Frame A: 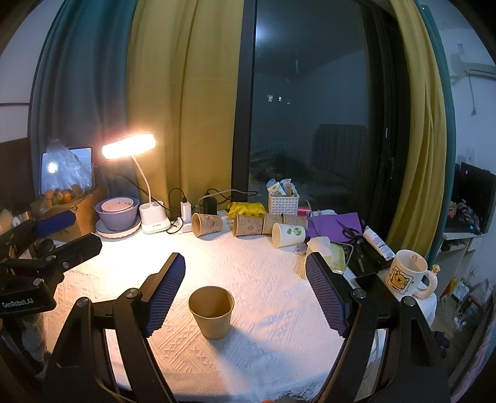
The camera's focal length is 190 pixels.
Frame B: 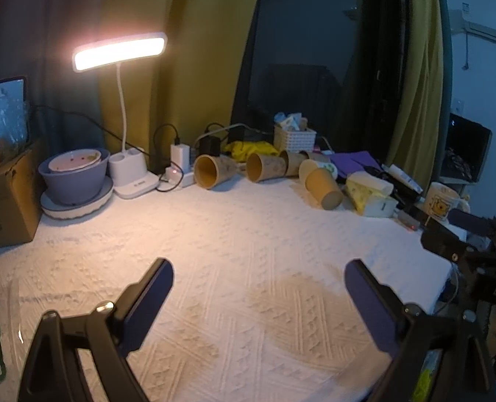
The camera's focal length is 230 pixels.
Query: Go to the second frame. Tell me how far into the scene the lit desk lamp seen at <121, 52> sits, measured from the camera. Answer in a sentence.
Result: Its depth is about 24.7 centimeters.
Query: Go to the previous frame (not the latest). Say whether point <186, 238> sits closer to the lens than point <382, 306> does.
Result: Nope
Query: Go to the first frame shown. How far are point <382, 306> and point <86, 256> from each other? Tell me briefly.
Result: Around 19.0 centimeters, point to point.
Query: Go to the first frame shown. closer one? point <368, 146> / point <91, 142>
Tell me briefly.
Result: Point <91, 142>, it seems.
